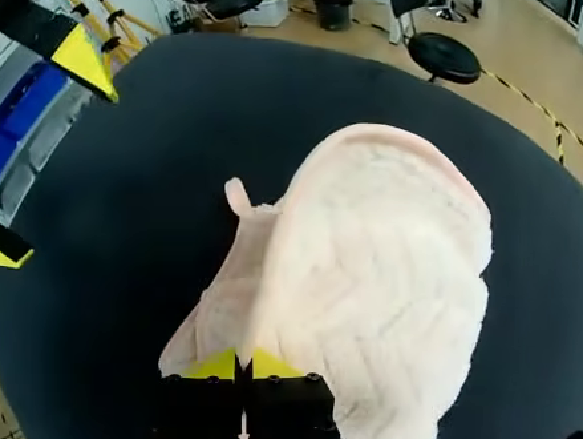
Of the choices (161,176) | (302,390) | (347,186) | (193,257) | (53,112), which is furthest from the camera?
(53,112)

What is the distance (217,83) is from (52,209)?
0.956 feet

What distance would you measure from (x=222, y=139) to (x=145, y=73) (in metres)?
0.246

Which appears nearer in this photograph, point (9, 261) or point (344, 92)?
point (9, 261)

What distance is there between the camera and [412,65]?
1.332 meters

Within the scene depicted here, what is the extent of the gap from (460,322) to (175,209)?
251 mm

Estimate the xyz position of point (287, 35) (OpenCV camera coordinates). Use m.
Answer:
(0.026, -1.244, 1.599)

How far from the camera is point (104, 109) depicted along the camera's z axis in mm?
354

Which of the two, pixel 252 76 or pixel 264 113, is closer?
pixel 264 113

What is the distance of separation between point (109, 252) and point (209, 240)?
119mm

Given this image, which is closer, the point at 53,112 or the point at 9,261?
the point at 9,261

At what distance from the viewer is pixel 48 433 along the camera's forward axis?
16.4 cm

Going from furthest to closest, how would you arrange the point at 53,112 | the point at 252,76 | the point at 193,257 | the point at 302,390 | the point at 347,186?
the point at 53,112
the point at 252,76
the point at 193,257
the point at 347,186
the point at 302,390

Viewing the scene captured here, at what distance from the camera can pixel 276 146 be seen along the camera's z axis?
257 millimetres

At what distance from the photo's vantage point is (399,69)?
0.279 meters

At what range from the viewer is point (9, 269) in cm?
27.2

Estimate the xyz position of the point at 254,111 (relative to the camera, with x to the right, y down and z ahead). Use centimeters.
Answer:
(-3.6, -11.6, 28.1)

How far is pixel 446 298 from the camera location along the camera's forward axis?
0.151 m

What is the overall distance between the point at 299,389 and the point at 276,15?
82.95 inches

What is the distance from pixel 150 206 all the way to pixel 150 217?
1.2cm

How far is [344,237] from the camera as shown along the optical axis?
0.513ft

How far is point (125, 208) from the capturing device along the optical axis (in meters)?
0.262

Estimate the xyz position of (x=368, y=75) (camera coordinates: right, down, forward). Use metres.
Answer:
(0.092, -0.164, 0.280)
